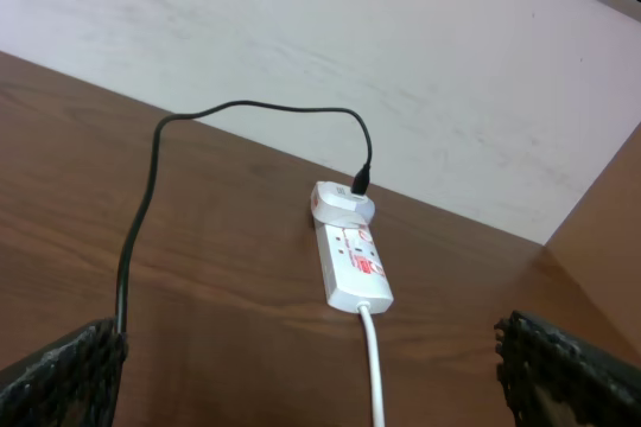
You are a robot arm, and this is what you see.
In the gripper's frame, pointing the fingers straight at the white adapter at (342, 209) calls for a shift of 44 millimeters to the right and 101 millimeters down.
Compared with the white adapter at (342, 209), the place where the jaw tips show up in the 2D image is lower.
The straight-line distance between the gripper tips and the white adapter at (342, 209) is 332 millimeters.
